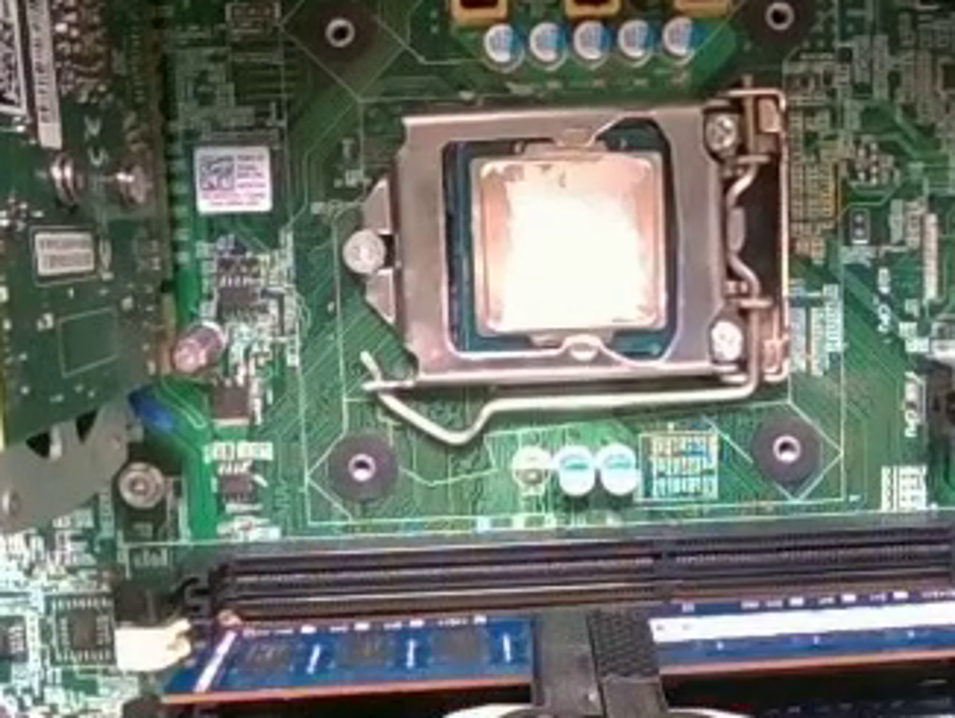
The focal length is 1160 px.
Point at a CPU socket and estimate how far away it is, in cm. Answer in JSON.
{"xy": [537, 247], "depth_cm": 19.6}
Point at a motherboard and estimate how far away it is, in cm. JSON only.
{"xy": [350, 92], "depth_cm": 19.8}
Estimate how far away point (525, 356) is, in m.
0.199
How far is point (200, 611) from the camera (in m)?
0.195
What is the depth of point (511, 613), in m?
0.197
